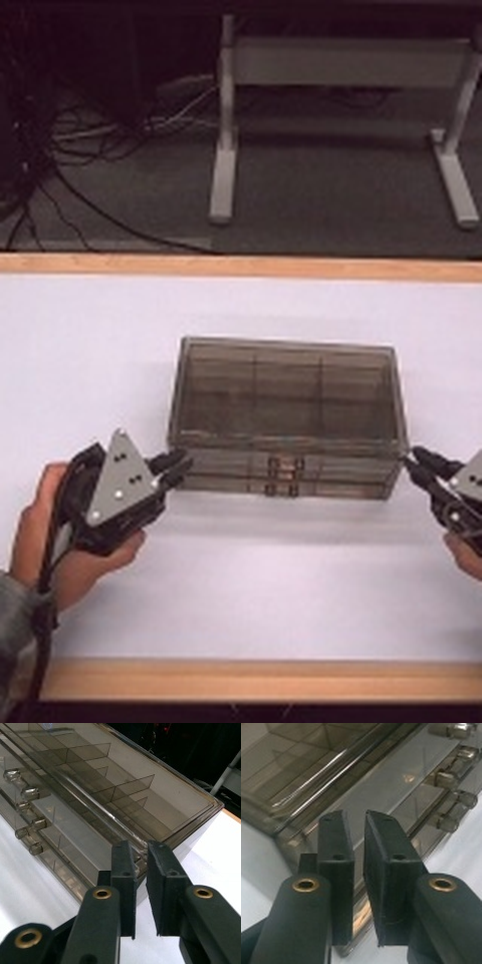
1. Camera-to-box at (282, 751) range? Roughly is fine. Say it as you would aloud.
Two hundred twenty-four millimetres
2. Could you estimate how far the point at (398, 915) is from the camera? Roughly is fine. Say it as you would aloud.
Eighty-two millimetres
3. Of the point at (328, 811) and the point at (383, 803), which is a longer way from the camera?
The point at (383, 803)
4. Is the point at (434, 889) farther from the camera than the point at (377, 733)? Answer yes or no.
No
